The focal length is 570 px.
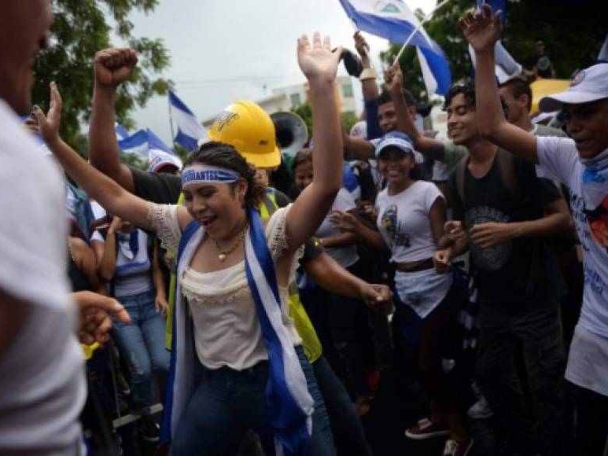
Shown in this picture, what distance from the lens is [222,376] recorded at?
2.33 metres

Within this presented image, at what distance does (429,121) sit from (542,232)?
447cm

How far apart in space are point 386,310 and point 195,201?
95 centimetres

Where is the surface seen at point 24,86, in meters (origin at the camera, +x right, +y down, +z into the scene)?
(-0.37, -0.19, 0.74)

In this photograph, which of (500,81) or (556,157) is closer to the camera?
(556,157)

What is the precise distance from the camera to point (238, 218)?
7.88ft

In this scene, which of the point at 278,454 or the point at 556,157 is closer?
the point at 278,454

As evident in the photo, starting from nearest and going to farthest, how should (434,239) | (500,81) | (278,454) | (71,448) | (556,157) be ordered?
(71,448) < (278,454) < (556,157) < (434,239) < (500,81)

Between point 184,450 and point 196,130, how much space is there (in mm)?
5509

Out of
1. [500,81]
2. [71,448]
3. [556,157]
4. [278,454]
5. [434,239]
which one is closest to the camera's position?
[71,448]

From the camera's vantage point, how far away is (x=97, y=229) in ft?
14.2

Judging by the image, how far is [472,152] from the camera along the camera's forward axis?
136 inches

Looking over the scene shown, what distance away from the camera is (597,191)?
2451mm

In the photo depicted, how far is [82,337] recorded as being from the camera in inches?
53.5

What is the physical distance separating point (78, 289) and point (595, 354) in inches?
115

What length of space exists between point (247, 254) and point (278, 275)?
198 mm

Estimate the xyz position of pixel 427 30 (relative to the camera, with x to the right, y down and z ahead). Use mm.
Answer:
(3812, -6113, 17611)

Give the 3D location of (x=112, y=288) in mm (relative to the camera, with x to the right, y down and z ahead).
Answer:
(-1484, 467, 4356)

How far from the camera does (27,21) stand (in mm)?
686

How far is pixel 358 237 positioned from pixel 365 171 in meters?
0.96

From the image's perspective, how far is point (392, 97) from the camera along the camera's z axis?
169 inches

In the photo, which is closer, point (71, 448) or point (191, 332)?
point (71, 448)

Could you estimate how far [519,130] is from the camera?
9.30 ft
